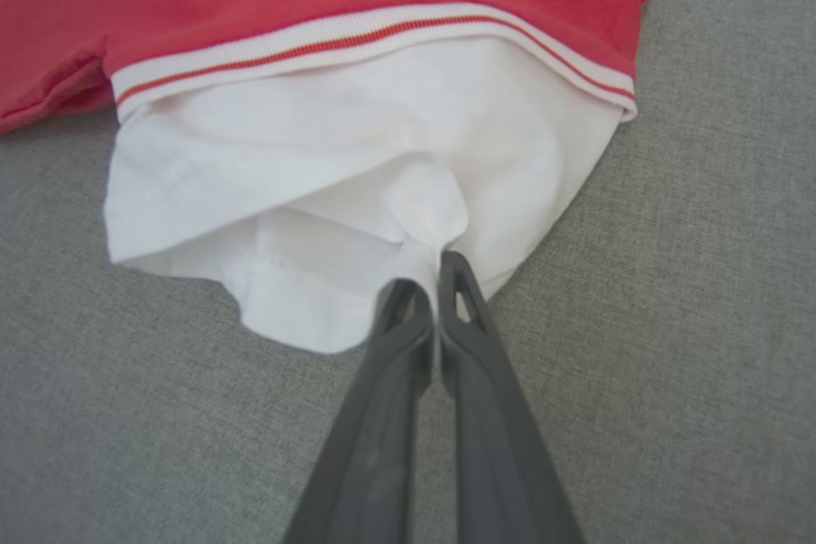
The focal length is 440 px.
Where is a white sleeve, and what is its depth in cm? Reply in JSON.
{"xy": [343, 157], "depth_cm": 10.3}
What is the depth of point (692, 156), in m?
0.136
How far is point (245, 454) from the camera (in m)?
0.121
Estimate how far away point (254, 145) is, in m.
0.106
